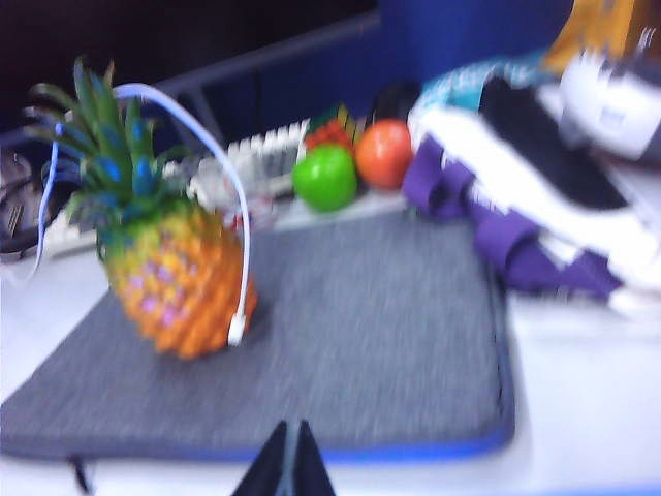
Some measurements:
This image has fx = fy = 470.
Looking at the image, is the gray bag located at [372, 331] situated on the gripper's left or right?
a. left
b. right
b.
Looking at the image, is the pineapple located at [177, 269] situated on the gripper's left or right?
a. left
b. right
a.
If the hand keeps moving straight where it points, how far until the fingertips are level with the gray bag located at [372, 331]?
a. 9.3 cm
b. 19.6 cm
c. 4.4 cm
b.
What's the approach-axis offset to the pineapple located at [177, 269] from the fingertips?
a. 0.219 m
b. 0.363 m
a.
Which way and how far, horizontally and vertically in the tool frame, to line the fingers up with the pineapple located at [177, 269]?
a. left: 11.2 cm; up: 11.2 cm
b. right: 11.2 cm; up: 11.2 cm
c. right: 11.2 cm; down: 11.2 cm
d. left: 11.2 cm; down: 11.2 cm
d.
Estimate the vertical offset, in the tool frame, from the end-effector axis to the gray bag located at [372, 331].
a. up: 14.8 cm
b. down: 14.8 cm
b.
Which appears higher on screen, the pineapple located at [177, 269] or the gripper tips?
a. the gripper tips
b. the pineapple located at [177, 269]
b.
